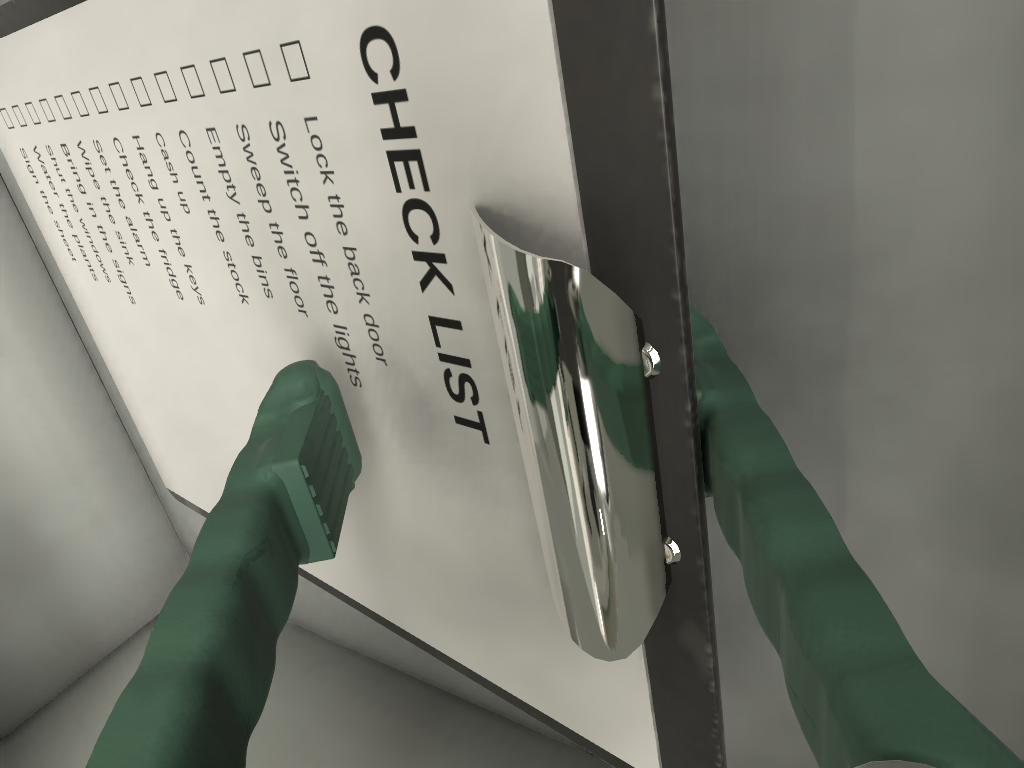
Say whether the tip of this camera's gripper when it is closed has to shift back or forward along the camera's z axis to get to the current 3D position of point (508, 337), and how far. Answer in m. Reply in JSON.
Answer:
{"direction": "back", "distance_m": 0.041}

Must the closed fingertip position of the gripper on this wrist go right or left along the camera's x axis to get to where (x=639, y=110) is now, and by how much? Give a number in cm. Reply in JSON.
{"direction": "right", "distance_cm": 2.4}

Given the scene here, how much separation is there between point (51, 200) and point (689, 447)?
0.932ft

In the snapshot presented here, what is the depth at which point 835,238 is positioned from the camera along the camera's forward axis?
0.150 metres

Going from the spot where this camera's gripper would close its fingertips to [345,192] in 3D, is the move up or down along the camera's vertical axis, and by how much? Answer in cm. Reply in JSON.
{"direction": "up", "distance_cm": 4.5}

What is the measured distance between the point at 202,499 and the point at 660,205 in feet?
0.996

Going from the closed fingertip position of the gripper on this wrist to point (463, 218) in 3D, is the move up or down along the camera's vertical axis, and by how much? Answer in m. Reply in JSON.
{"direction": "up", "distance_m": 0.035}

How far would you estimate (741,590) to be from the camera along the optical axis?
8.24 inches

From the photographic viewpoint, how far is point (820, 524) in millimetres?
102

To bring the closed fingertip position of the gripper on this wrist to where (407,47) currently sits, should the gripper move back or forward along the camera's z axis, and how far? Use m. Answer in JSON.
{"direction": "back", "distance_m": 0.044}

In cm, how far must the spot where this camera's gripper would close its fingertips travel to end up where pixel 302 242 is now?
6.3

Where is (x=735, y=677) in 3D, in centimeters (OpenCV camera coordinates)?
(7.0, 9.1, 22.8)

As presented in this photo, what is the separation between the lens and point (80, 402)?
36.8 centimetres

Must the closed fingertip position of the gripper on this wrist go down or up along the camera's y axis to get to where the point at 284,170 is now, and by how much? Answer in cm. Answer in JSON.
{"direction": "up", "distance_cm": 5.4}

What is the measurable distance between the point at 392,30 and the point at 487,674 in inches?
7.33

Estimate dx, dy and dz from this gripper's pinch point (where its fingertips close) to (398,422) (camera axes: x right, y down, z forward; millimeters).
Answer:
(-26, 8, 20)

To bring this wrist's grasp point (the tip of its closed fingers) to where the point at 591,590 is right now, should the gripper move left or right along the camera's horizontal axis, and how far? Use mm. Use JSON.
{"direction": "right", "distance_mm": 21}

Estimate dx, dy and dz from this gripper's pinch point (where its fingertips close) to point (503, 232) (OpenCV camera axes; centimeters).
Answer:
(0.3, -3.1, -3.8)

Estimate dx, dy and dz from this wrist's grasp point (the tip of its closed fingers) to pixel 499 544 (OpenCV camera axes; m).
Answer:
(0.001, 0.040, 0.015)

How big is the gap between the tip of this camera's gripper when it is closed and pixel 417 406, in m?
0.022
